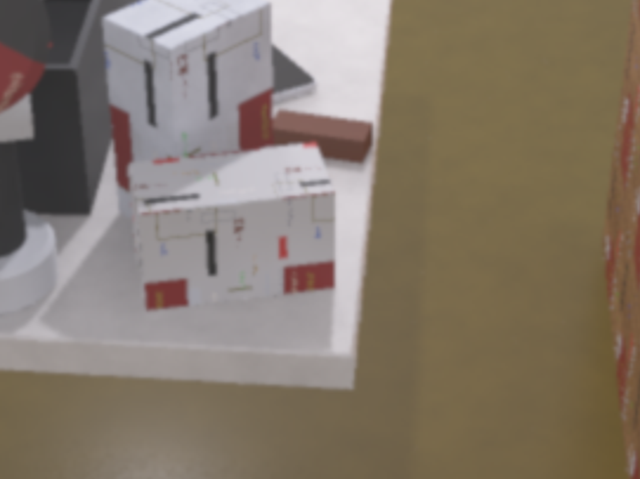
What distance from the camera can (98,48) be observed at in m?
1.162

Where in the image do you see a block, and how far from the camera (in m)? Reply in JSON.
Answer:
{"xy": [327, 133], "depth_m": 1.205}

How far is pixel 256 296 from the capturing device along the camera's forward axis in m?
1.065

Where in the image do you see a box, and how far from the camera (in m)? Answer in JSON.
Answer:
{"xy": [232, 225], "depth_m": 1.029}

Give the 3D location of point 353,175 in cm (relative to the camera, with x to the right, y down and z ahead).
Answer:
(2.5, -4.8, 119.3)

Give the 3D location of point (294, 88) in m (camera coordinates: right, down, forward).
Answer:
(-0.021, -0.122, 1.286)

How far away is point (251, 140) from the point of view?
3.690 feet

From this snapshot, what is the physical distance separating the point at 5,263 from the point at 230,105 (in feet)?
0.614

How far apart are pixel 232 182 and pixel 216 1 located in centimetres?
13.2

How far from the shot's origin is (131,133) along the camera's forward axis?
1.097m

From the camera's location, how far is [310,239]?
1048mm

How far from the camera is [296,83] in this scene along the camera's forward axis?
129.2cm

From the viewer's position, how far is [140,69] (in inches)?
41.62

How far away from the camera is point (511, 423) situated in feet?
6.887
